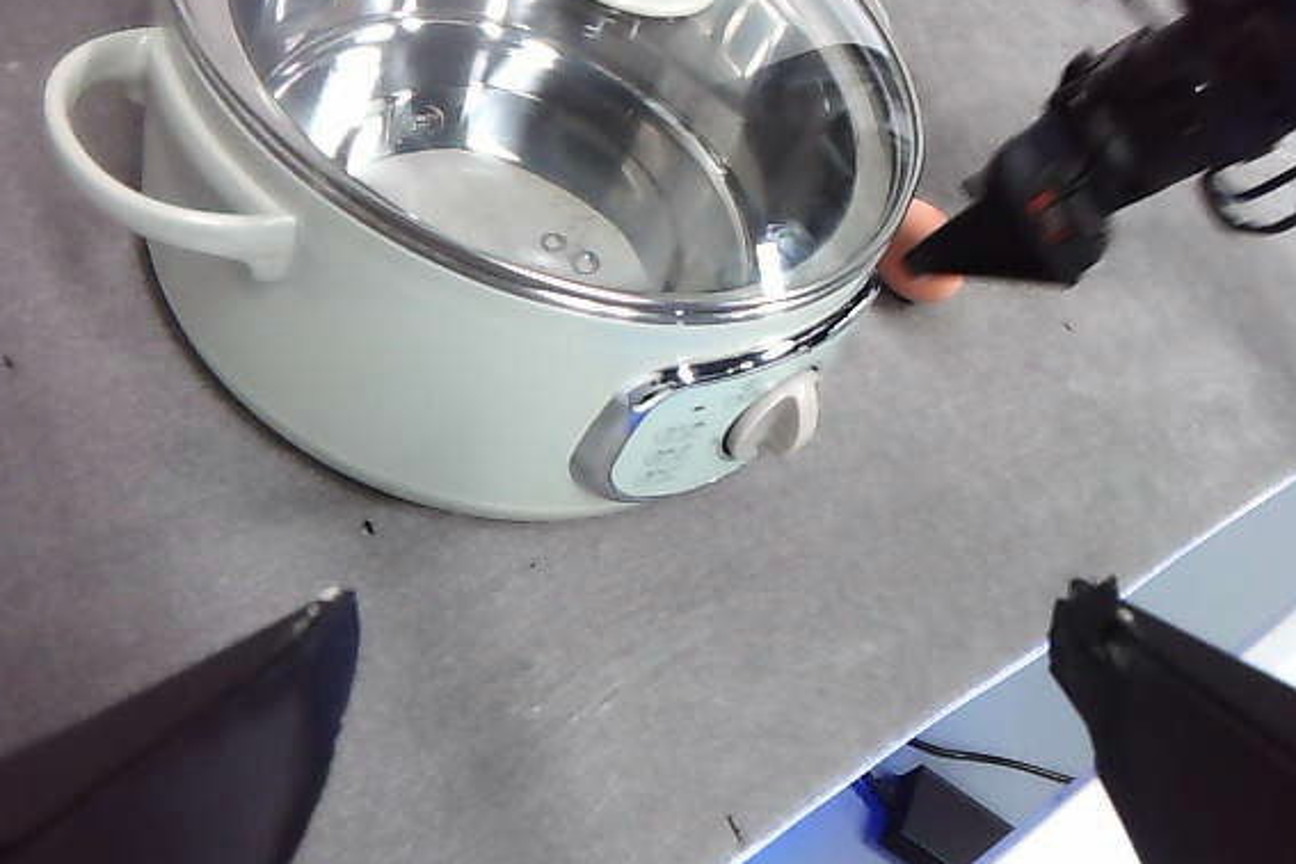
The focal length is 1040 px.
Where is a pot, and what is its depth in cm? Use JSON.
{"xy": [424, 341], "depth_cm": 27.5}
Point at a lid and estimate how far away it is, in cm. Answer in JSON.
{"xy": [538, 78], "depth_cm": 43.0}
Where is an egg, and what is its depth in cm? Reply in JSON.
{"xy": [926, 286], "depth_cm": 51.5}
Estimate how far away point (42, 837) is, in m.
0.08
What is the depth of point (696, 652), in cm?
37.8
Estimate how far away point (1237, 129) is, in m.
0.38
